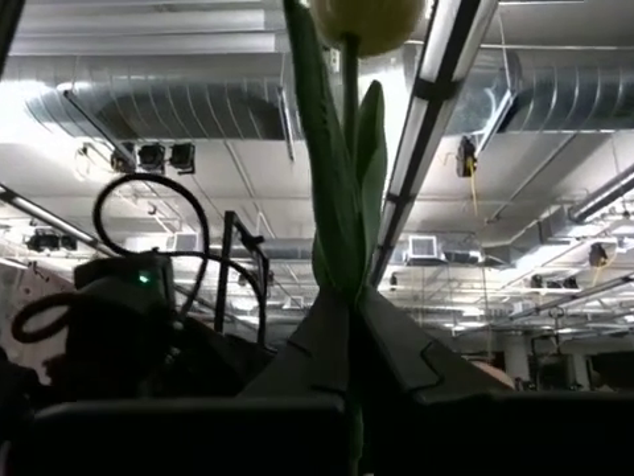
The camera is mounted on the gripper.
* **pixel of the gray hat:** gray hat not visible
